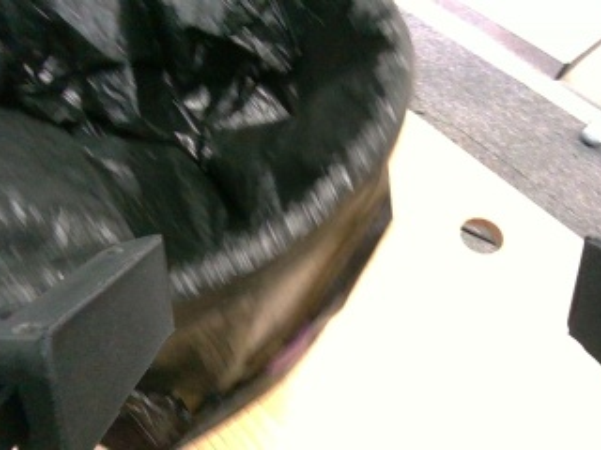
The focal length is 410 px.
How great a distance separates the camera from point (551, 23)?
1.600m

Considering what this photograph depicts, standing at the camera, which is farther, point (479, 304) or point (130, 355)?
point (479, 304)

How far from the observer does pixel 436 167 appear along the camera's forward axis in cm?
48.1

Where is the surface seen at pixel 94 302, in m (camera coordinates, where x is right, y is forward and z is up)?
(-0.031, 0.064, -0.012)

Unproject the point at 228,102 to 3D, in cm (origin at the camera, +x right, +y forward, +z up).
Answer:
(-4.7, 27.2, 8.1)

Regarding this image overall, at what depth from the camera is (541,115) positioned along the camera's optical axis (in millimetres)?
1439

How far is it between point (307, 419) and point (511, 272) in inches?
9.90

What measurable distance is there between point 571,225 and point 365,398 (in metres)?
1.157

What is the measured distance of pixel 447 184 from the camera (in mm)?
468

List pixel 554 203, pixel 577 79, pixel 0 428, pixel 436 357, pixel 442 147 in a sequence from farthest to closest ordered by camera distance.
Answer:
pixel 577 79 > pixel 554 203 > pixel 442 147 > pixel 436 357 > pixel 0 428

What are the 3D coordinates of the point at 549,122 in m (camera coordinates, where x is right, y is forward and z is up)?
(0.911, 1.421, 0.375)

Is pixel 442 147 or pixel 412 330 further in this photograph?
pixel 442 147

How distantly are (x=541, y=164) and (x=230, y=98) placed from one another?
1.360m

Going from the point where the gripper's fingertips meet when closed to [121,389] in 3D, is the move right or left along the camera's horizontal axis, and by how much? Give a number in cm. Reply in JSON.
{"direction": "left", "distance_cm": 4.8}

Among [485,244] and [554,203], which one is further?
[554,203]

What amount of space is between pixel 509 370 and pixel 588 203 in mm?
1162

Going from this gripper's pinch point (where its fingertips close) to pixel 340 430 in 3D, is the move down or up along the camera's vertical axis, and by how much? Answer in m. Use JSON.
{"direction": "down", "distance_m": 0.162}

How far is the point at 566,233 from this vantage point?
0.435 m

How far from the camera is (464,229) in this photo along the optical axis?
444mm

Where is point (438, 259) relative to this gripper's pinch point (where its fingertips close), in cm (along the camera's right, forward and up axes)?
(12.7, 30.5, -3.0)

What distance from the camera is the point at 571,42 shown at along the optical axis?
1.538m

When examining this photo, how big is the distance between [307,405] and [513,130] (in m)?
1.386

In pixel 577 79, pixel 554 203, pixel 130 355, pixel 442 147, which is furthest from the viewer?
pixel 577 79

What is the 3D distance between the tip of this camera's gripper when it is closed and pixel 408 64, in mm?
98

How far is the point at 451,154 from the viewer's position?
49.2 centimetres

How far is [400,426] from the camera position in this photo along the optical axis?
1.093ft

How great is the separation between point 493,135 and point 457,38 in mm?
556
